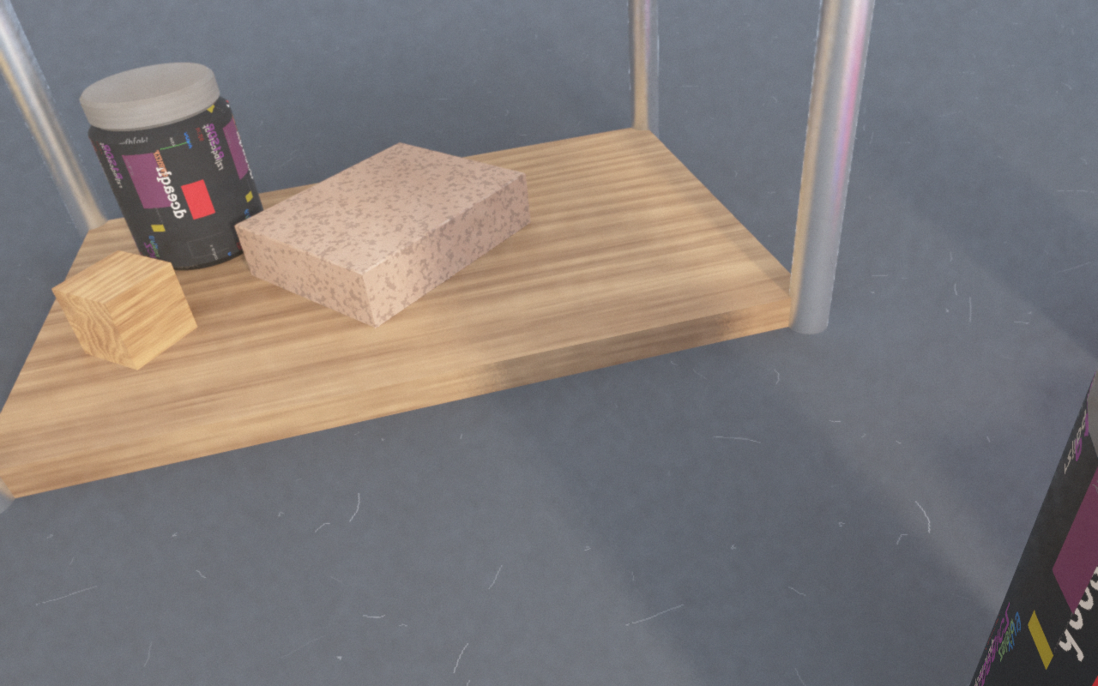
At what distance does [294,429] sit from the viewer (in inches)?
14.48

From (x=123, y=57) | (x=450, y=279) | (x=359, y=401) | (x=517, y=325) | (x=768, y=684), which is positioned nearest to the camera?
(x=768, y=684)

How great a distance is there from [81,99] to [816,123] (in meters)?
0.372

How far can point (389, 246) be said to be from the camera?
1.328 feet

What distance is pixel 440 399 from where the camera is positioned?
0.378 meters

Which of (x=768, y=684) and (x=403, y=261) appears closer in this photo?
(x=768, y=684)

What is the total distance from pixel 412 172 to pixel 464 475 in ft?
0.696

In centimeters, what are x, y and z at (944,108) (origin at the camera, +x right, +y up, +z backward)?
(30.1, 17.9, -61.3)

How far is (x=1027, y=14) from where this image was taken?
2.570ft

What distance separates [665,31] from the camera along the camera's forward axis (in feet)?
2.754

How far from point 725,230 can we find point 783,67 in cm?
33.8

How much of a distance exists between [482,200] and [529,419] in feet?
0.453

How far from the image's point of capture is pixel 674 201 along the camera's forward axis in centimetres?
49.0

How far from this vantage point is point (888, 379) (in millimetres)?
367

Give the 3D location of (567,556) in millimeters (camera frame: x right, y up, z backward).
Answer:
(7, -80, -302)

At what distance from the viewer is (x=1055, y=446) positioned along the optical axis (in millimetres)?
325
